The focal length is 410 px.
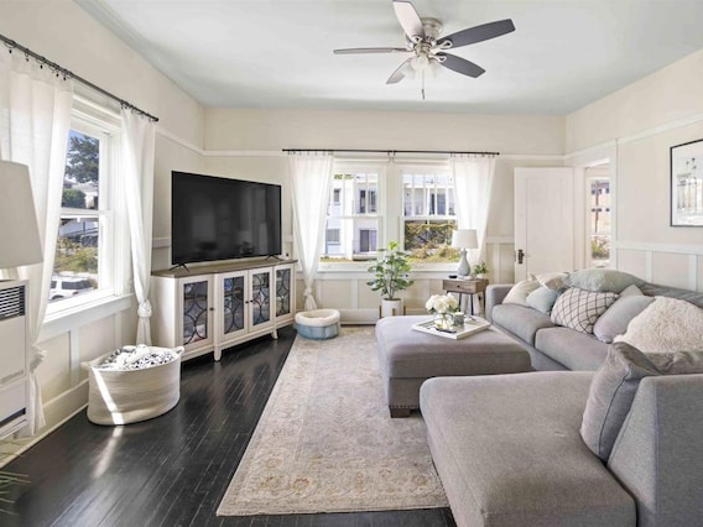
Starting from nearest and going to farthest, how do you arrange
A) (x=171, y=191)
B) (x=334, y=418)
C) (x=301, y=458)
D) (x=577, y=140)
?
(x=301, y=458), (x=334, y=418), (x=171, y=191), (x=577, y=140)

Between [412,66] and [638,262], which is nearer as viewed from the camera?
[412,66]

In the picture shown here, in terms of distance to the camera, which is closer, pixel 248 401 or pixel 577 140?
pixel 248 401

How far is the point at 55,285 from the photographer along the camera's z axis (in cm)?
282

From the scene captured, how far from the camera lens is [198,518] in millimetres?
1778

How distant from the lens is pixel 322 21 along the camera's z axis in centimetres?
297

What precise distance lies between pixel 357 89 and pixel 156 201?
2.35 metres

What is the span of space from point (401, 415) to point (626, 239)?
318cm

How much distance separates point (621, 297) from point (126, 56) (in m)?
4.48

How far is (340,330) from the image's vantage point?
4990 millimetres

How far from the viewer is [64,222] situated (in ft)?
9.58

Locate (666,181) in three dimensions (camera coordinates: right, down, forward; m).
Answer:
(2.88, -0.75, 3.61)

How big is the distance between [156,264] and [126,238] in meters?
0.61

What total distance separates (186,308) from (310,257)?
6.00 ft

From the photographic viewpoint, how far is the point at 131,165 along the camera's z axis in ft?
11.0

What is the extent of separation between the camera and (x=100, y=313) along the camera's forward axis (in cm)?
309

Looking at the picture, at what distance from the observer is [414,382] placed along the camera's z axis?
8.80 feet

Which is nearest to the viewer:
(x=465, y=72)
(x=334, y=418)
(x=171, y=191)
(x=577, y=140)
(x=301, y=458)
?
(x=301, y=458)

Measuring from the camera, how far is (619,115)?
4.24m

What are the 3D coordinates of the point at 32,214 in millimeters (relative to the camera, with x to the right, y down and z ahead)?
(-1270, -196, 1683)

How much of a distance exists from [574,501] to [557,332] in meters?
2.23

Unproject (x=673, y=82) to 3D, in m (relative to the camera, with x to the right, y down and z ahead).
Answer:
(2.87, -1.62, 3.52)

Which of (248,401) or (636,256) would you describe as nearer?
(248,401)
